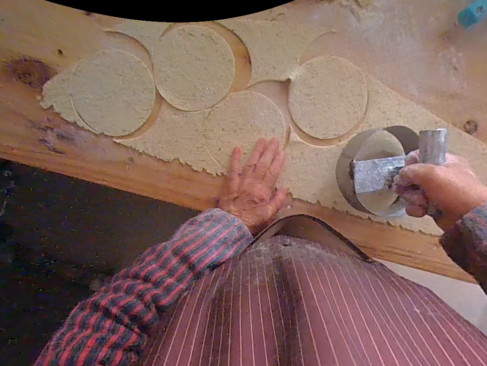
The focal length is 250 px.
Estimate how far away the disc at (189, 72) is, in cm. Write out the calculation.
Edges: (193, 24), (193, 111)
Physical size ≈ 14.6 cm
Apparent size = 111 - 24 = 87 px
Depth = focal length * physical size / apparent size = 250 * 14.6 / 87 = 42.0 cm
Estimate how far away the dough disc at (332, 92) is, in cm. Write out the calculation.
Edges: (327, 55), (327, 139)
Physical size ≈ 14.4 cm
Apparent size = 139 - 55 = 84 px
Depth = focal length * physical size / apparent size = 250 * 14.4 / 84 = 42.9 cm
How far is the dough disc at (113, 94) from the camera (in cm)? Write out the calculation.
Edges: (113, 50), (113, 136)
Physical size ≈ 14.8 cm
Apparent size = 136 - 50 = 86 px
Depth = focal length * physical size / apparent size = 250 * 14.8 / 86 = 43.0 cm
